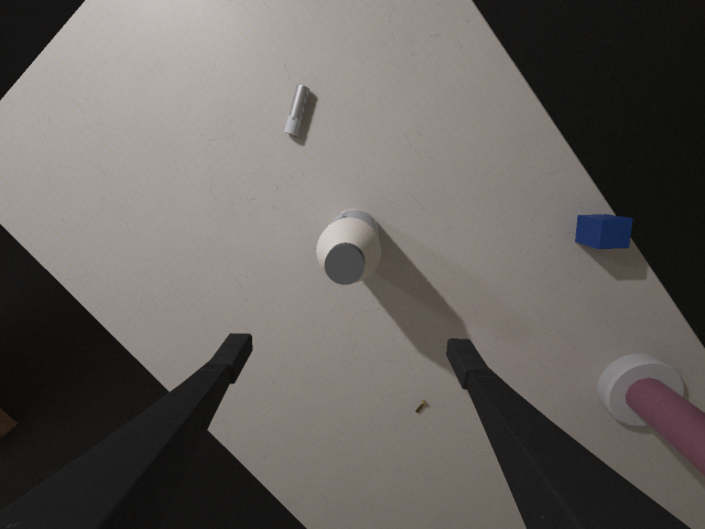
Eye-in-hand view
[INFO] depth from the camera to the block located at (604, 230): 36.4 cm
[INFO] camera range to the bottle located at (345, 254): 26.5 cm
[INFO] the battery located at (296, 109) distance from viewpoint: 38.0 cm
